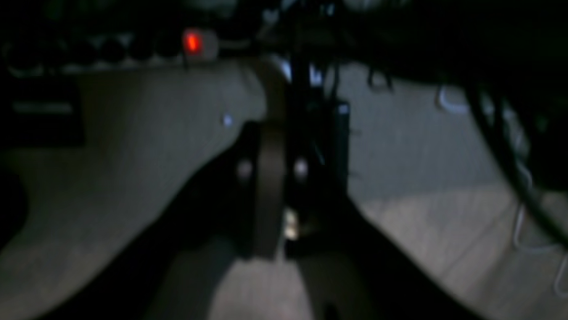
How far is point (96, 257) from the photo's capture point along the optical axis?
0.685m

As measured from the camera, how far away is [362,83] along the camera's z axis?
689 mm

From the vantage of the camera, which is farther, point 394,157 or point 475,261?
point 475,261

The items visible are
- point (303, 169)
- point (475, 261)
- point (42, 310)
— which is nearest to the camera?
point (303, 169)

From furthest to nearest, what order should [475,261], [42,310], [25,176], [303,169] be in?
[475,261]
[42,310]
[25,176]
[303,169]

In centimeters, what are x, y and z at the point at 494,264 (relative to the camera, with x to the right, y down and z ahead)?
(58.2, 29.0, 96.0)

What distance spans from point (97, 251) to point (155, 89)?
368 mm

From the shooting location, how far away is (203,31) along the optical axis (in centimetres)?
50.9

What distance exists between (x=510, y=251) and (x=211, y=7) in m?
0.982

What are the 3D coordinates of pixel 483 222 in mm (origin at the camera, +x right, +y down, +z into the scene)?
(513, 162, 895)

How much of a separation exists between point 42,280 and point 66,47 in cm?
51.1

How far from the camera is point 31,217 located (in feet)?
2.053

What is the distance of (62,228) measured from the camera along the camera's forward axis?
2.124 ft

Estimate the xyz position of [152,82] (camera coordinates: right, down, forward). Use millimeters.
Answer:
(-240, -141, 595)

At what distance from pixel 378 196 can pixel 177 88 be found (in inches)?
19.77

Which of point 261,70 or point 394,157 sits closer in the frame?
point 261,70

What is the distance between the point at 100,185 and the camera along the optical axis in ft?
2.086

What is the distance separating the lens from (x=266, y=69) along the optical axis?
2.081ft

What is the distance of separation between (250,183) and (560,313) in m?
1.434

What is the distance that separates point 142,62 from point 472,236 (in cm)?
88.5

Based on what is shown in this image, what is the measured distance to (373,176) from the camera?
771 millimetres

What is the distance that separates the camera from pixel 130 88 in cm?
59.0

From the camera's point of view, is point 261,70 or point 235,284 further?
point 235,284
